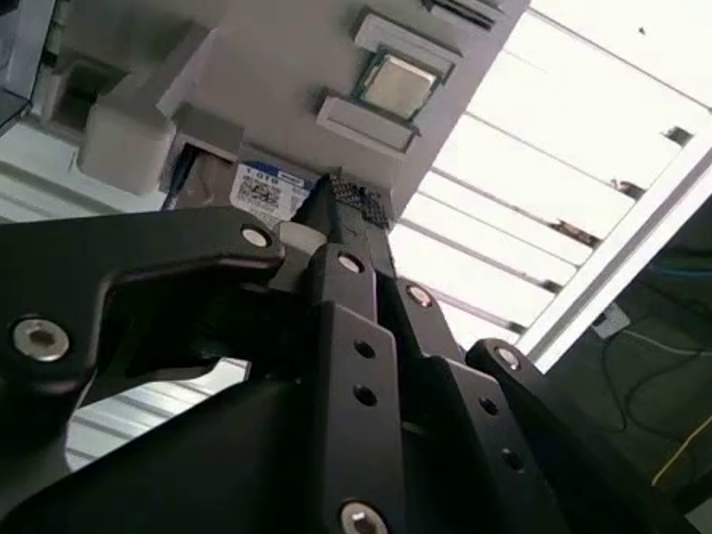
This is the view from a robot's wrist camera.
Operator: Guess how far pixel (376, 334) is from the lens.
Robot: 10cm
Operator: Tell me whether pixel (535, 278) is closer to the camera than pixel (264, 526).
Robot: no
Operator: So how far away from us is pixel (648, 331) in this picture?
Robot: 152cm
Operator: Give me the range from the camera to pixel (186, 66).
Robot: 28cm
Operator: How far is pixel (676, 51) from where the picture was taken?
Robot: 35cm
